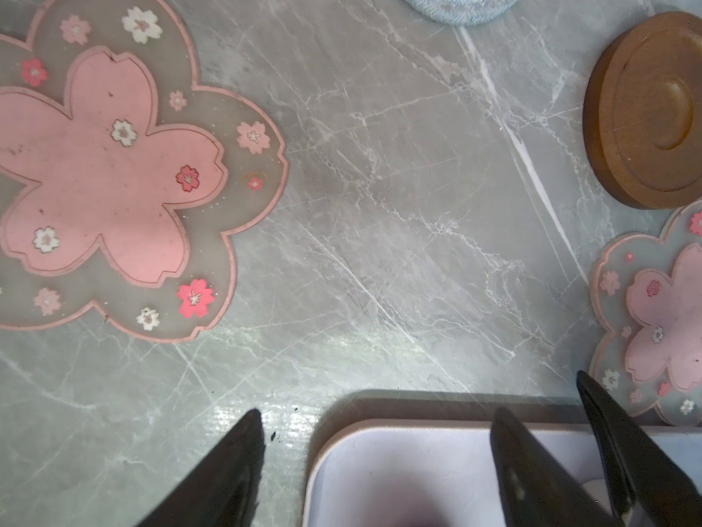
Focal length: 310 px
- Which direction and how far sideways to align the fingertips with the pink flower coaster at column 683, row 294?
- right: 217 mm
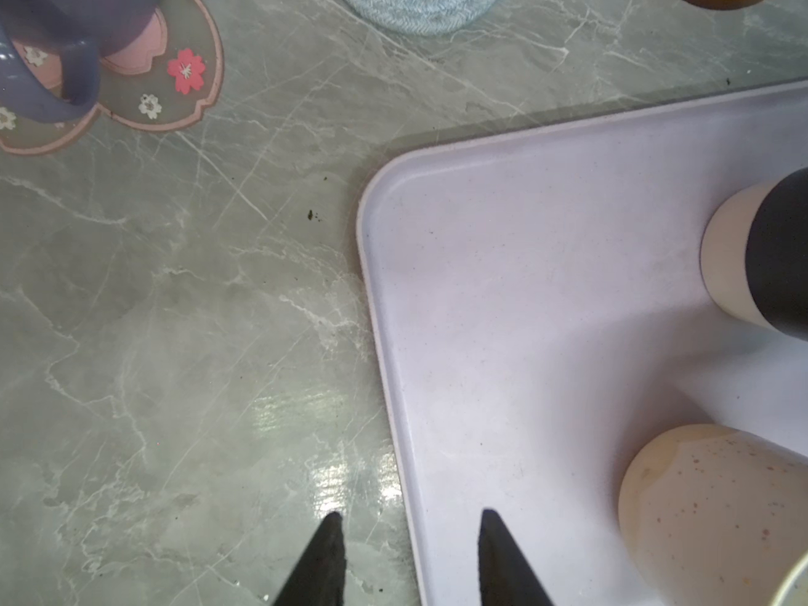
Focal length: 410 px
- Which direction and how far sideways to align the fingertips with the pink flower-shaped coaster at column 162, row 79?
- left: 114 mm
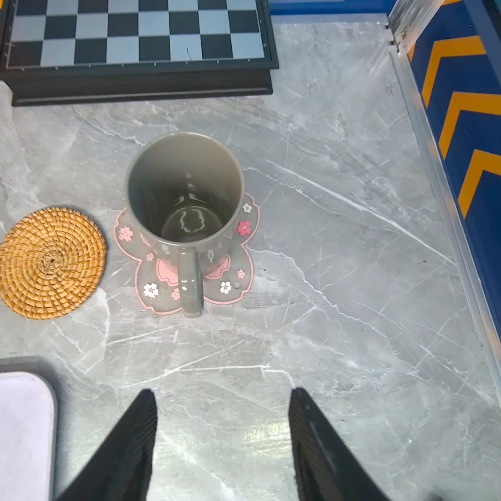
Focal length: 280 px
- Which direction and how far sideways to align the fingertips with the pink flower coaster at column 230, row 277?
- right: 11 mm
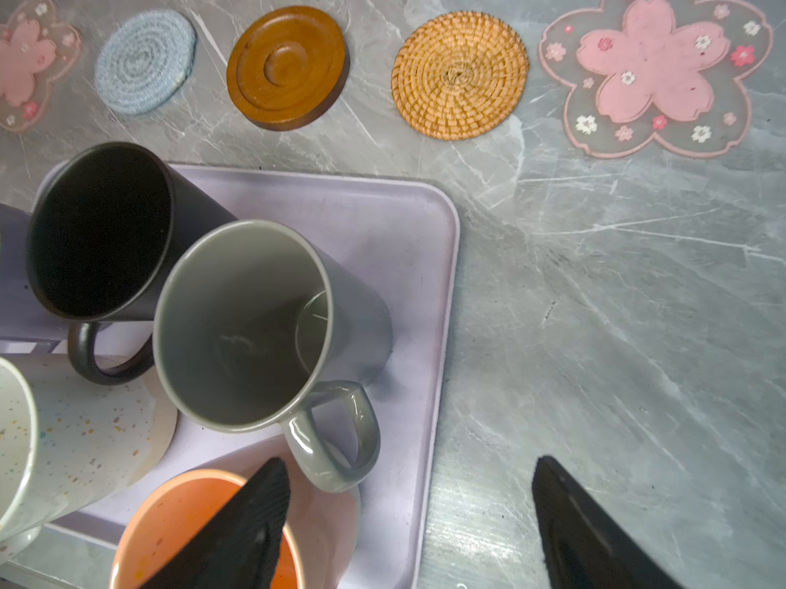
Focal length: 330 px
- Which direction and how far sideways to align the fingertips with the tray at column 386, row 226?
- left: 15 mm
